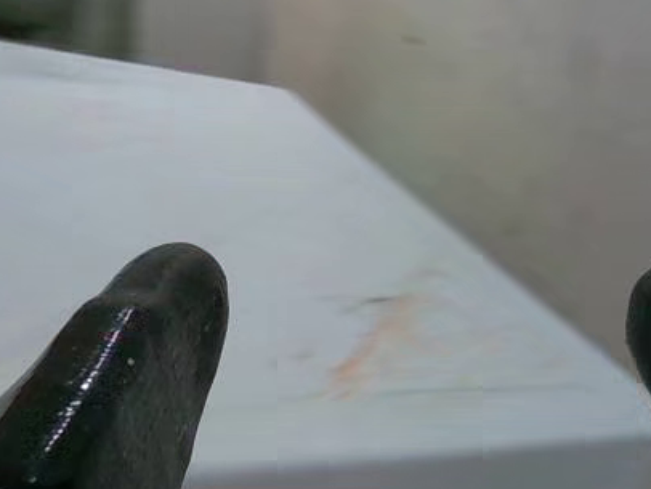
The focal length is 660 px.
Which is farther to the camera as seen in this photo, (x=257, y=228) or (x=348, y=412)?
(x=257, y=228)

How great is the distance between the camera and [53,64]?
761 mm

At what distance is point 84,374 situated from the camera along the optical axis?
68 mm

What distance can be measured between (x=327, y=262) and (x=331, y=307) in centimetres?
6.3

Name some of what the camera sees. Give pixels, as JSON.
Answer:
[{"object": "tabletop", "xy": [188, 196]}]

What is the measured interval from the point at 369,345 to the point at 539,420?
0.090 metres

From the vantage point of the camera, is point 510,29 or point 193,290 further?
point 510,29

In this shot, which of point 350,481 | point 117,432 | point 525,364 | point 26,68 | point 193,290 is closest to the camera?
point 117,432

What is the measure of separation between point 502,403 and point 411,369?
0.046 m

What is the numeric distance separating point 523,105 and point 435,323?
50.6 cm

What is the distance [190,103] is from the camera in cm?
76.2

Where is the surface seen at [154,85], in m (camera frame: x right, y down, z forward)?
(-0.200, -0.188, 0.789)

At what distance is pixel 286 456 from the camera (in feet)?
0.806

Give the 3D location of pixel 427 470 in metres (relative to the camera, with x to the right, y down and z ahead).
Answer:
(0.042, 0.092, 0.266)

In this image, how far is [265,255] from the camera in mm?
412

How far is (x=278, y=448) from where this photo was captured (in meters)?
0.248

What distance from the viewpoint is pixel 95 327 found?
7.4 cm

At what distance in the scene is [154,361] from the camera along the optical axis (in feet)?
0.245
